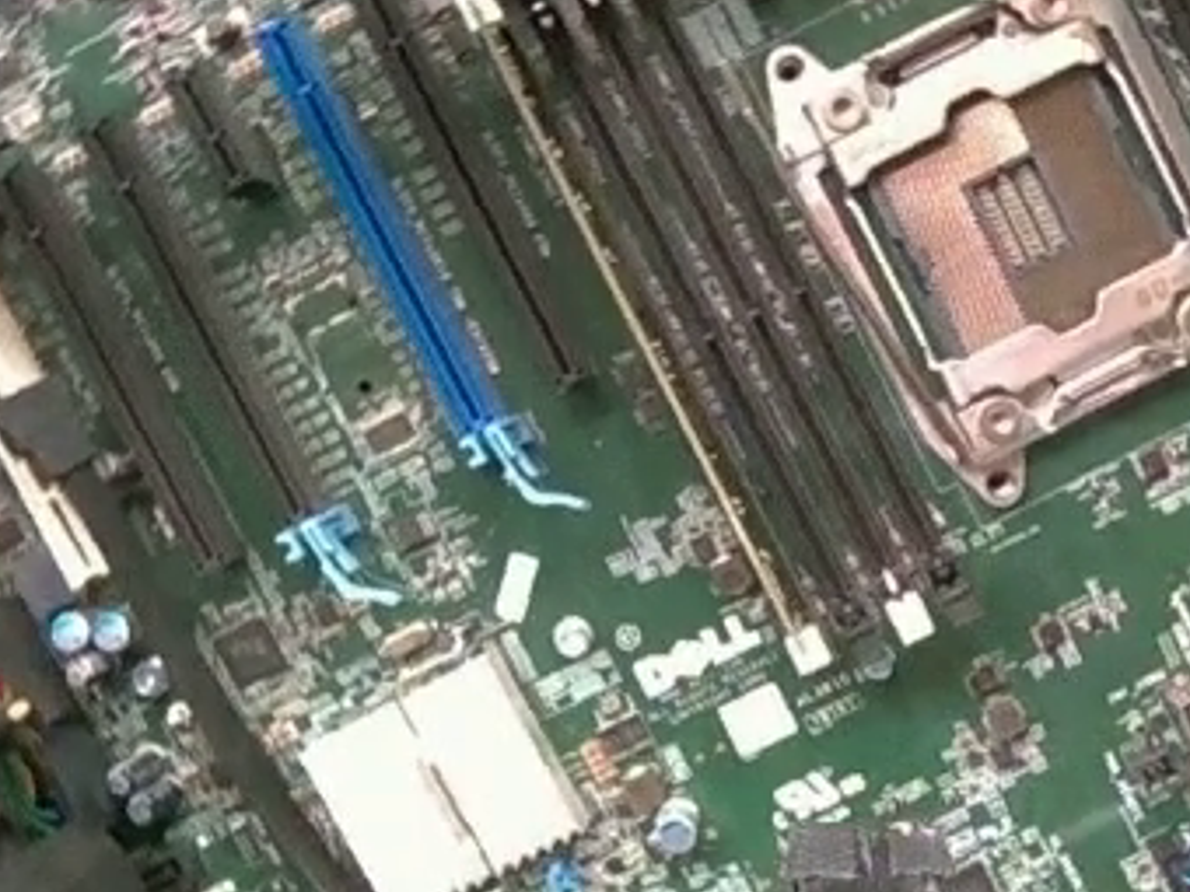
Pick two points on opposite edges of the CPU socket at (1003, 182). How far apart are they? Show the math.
Actual size ≈ 8.5 cm
Edges: (924, 26), (1114, 400)
Size in the image = √((1114 − 924)² + (400 − 26)²) = 419 px
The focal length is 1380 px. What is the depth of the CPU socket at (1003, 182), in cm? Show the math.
Distance = focal length × actual size ÷ size in the image = 1380 × 8.5 ÷ 419 = 28.0 cm
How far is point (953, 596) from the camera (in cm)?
27.0
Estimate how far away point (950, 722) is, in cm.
29.0
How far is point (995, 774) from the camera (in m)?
0.29
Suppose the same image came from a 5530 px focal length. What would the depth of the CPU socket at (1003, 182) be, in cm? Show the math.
Distance = focal length × actual size ÷ size in the image = 5530 × 8.5 ÷ 419 = 112.2 cm
